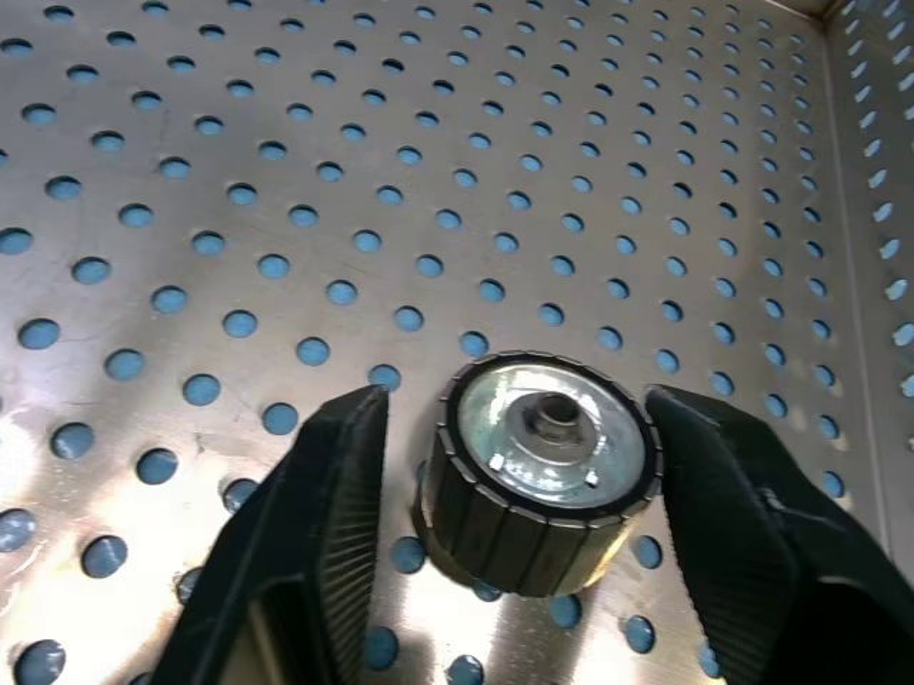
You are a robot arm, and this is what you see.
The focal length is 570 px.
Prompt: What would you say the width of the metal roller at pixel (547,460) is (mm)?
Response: About 36 millimetres.

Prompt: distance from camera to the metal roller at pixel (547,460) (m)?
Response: About 0.088 metres.

